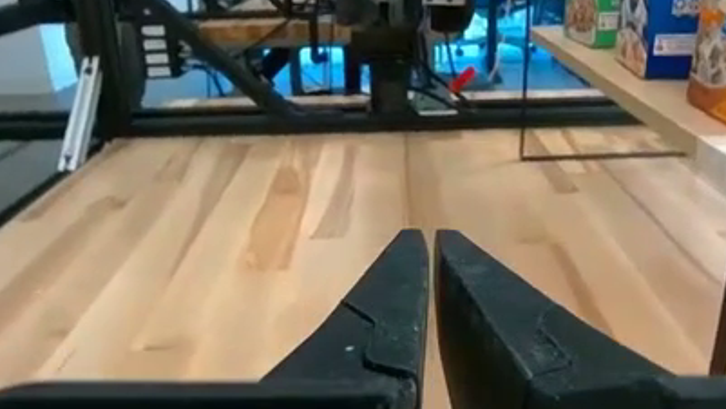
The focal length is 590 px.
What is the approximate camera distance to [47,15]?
2.544 ft

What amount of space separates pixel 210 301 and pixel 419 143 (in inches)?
14.53

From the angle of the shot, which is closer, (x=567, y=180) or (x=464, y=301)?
(x=464, y=301)

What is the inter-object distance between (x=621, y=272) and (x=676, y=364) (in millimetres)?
101

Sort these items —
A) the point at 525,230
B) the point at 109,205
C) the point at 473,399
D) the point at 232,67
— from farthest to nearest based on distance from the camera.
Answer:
the point at 232,67
the point at 109,205
the point at 525,230
the point at 473,399

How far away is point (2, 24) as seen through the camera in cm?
77.6

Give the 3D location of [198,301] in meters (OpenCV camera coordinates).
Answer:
(-0.117, 0.068, 0.430)

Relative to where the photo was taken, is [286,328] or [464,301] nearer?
[464,301]

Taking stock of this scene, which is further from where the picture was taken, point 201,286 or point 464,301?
point 201,286

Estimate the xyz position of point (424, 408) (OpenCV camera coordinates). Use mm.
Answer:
(34, 110, 327)

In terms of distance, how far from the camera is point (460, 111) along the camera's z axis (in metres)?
0.763

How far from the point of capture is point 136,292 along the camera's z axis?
0.446 metres

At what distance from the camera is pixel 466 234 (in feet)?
1.649

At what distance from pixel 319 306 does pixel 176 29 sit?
47.1cm

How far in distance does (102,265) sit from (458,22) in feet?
1.289

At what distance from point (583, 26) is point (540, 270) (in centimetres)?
21.4

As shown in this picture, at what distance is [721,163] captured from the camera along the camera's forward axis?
0.251 m

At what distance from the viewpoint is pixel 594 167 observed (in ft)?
2.039

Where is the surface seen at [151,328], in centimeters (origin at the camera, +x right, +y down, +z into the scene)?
(-14.1, 8.2, 40.4)

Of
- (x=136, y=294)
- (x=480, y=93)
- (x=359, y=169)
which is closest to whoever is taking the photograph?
(x=136, y=294)

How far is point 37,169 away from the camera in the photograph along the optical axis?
0.711m

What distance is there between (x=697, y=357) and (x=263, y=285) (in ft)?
0.959

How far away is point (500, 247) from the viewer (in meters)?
0.481
